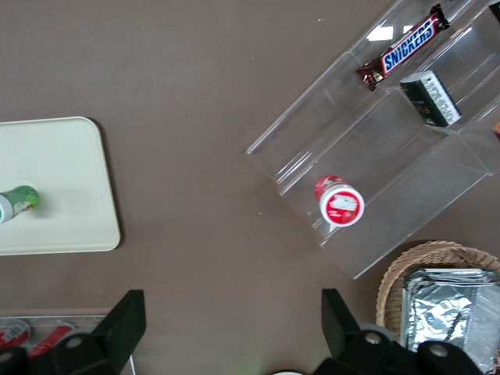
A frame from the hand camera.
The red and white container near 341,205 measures 2.0 in across.
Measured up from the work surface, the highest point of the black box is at 5.8 in.
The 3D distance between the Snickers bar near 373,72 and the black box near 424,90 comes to 4.5 in.
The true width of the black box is 1.7 in.
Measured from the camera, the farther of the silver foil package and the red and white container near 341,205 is the silver foil package.
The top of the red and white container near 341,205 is 6.8 in above the work surface.
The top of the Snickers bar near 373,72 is 2.1 in above the work surface.
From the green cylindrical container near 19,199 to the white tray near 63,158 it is 4.2 in.
